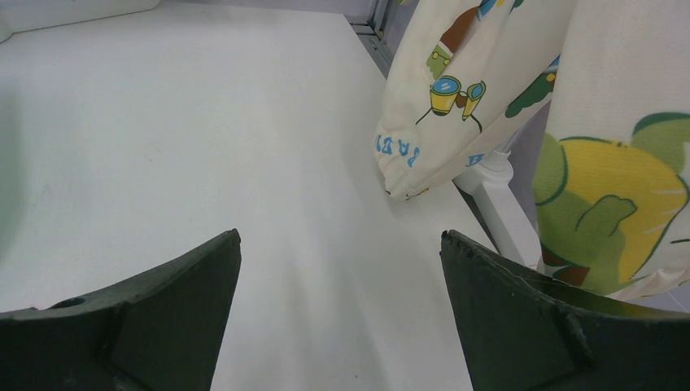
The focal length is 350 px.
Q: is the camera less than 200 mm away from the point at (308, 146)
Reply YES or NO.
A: NO
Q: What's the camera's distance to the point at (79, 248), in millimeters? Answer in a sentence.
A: In this image, the depth of the point at (79, 248) is roughly 225 mm.
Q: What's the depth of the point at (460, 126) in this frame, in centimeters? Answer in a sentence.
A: The distance from the camera to the point at (460, 126) is 20.4 cm.
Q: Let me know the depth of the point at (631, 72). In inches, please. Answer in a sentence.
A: The point at (631, 72) has a depth from the camera of 2.9 in.
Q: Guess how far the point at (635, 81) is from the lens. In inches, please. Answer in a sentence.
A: Measured from the camera, the point at (635, 81) is 2.9 in away.
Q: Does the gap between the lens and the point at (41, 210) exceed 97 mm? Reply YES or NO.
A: YES
